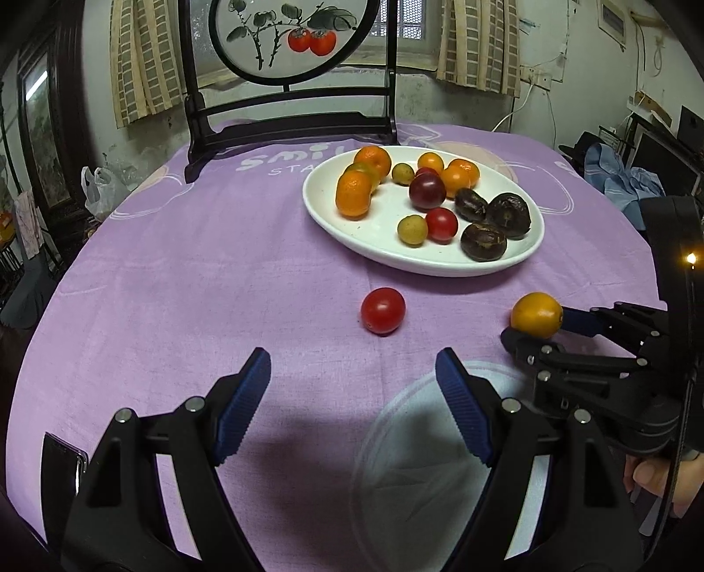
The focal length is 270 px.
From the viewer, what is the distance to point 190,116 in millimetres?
343

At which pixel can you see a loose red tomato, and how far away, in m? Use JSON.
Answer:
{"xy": [383, 310], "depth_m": 0.167}

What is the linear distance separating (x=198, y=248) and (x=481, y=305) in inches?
10.45

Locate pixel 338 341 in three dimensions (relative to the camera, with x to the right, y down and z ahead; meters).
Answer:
(-0.009, 0.041, 0.177)

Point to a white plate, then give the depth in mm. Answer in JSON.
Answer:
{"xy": [383, 253], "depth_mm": 185}

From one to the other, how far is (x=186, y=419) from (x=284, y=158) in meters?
0.399

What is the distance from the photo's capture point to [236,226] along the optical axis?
265mm

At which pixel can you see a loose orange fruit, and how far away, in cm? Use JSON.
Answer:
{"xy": [537, 315], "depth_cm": 15.3}

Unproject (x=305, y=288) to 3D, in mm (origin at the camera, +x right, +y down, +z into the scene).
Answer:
(-36, 7, 208)

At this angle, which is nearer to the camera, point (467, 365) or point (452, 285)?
point (467, 365)

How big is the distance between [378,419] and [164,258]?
24.8cm

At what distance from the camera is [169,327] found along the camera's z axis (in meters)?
0.177

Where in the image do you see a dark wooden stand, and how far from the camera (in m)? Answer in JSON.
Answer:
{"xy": [291, 128], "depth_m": 0.405}

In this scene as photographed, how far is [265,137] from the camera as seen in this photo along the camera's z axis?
411 millimetres

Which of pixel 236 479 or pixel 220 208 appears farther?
pixel 220 208

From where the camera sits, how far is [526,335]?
152 mm

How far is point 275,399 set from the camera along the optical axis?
5.80 inches

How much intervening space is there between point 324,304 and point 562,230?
0.306 m

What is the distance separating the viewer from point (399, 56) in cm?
74.5

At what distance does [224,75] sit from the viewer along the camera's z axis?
0.740 m

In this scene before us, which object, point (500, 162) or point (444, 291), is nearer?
point (444, 291)
